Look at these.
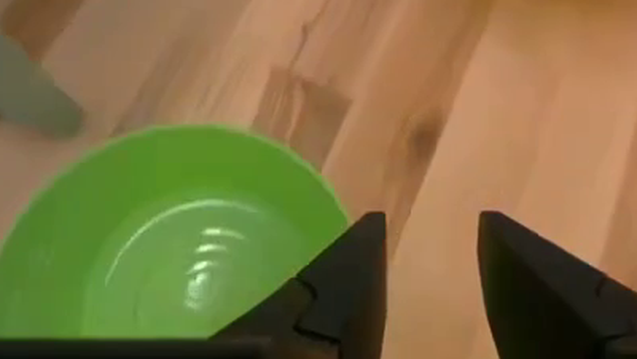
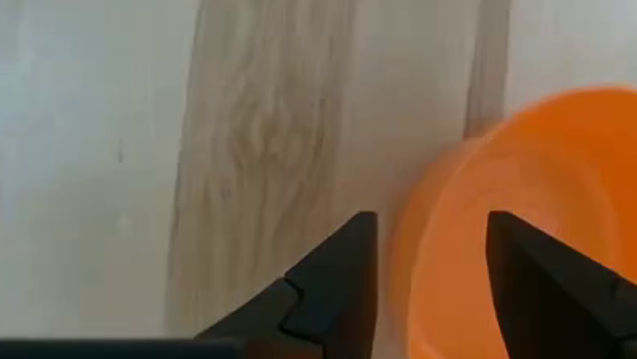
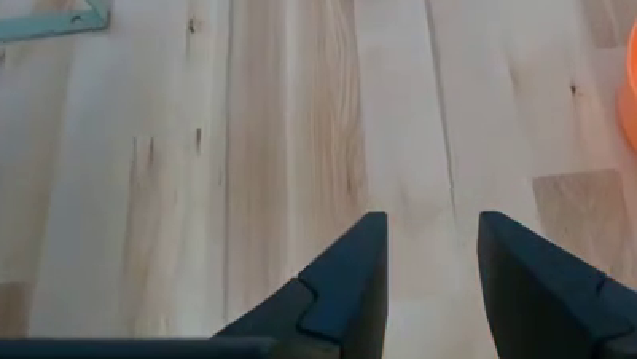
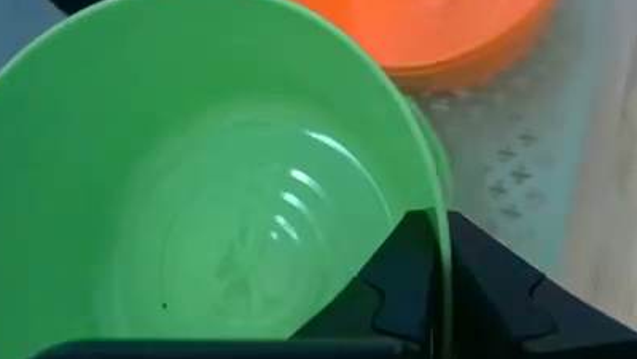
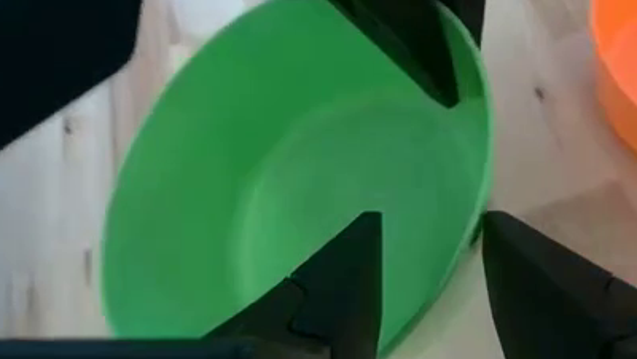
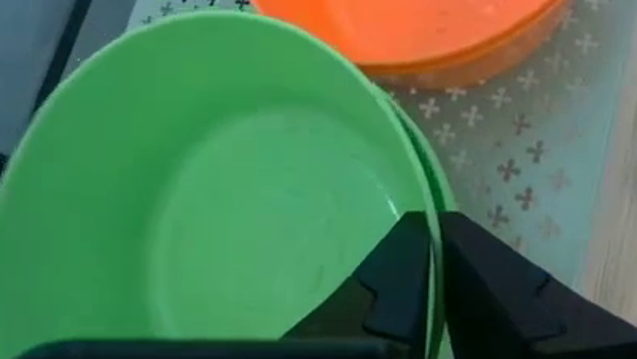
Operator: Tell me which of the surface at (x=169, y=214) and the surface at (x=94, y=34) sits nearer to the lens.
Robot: the surface at (x=169, y=214)
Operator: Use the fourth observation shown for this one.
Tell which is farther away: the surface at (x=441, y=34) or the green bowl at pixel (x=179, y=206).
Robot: the surface at (x=441, y=34)
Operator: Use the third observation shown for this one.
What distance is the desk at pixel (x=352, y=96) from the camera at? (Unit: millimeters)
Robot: about 296 mm
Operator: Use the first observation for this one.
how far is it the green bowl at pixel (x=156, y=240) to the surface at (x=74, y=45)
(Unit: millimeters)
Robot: about 99 mm
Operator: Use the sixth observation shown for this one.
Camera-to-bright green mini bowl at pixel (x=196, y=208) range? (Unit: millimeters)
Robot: about 153 mm
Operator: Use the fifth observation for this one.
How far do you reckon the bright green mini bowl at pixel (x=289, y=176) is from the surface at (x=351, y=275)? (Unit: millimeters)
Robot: about 109 mm
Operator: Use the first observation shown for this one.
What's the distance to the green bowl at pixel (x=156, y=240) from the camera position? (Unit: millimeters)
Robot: about 210 mm
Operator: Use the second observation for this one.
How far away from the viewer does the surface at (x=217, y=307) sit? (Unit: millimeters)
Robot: about 161 mm
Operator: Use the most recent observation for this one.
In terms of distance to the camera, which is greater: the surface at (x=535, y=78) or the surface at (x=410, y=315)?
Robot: the surface at (x=535, y=78)
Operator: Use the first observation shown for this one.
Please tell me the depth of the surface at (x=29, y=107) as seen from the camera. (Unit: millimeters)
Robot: about 226 mm
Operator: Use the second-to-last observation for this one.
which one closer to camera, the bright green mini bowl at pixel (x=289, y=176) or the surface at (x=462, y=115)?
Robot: the surface at (x=462, y=115)
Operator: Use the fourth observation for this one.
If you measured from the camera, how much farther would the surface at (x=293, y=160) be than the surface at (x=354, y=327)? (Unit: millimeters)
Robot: about 89 mm
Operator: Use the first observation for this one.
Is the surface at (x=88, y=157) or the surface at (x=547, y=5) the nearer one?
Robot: the surface at (x=88, y=157)
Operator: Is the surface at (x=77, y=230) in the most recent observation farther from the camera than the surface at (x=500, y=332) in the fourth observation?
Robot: yep
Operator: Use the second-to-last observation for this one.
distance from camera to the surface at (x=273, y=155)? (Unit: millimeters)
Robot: about 187 mm
